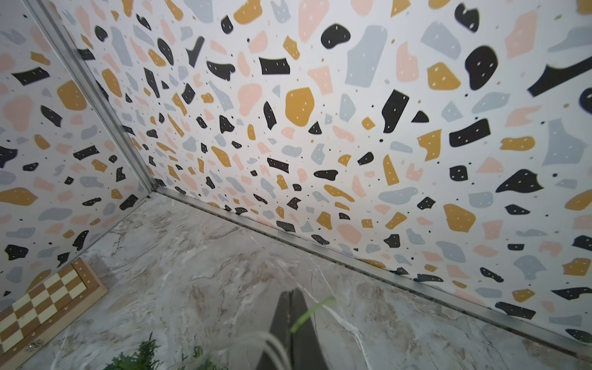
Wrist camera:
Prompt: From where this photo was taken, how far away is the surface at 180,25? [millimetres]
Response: It's about 357 millimetres away.

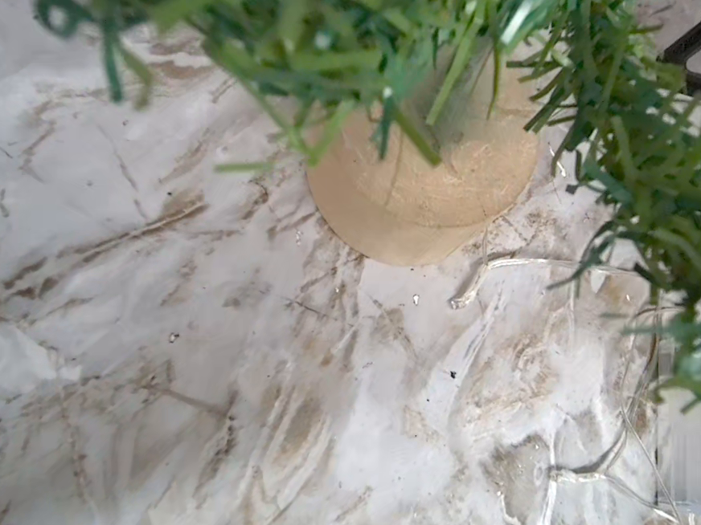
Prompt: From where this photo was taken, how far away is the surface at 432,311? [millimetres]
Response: It's about 246 millimetres away.

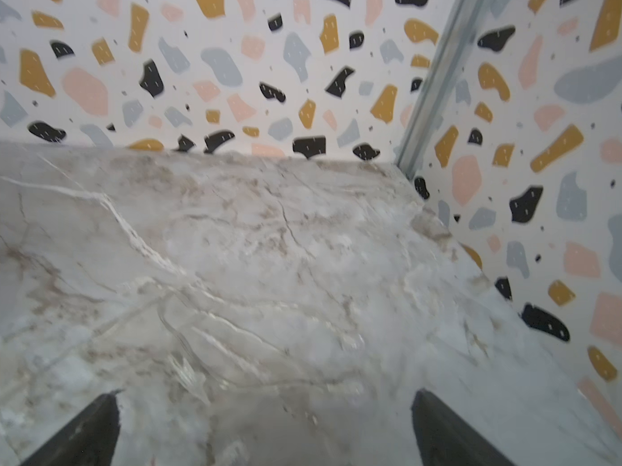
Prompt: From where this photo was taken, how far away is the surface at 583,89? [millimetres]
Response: It's about 327 millimetres away.

